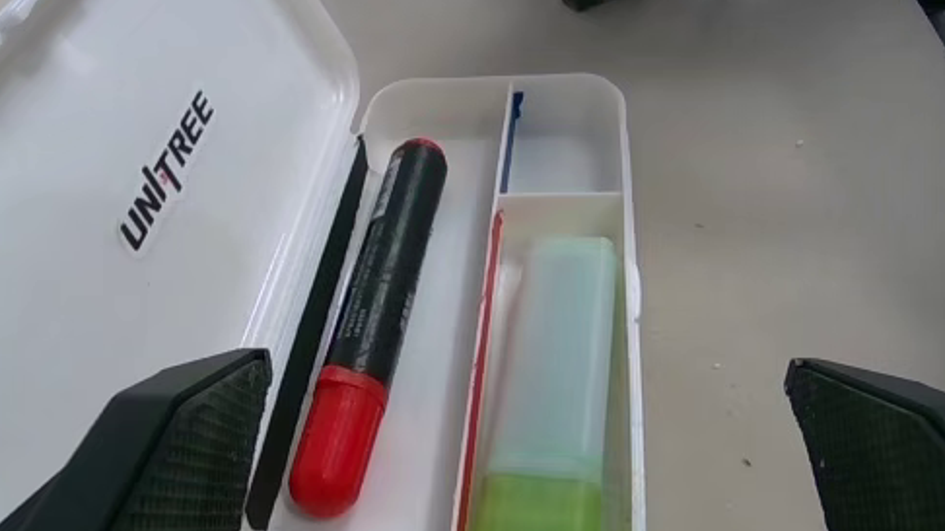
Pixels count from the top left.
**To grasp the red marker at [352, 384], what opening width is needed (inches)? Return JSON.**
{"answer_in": 0.7}

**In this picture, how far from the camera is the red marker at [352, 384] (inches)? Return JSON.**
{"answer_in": 7.5}

